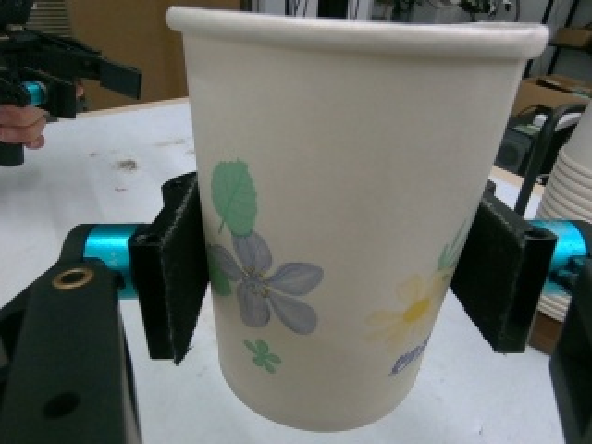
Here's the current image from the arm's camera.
depth from camera for the surface at (478, 365)
Answer: 23.7 centimetres.
Please report the distance between the lens and the surface at (498, 380).
Answer: 22.9 centimetres.
What's the distance to the surface at (396, 50) from the camera position?
Answer: 5.2 centimetres.
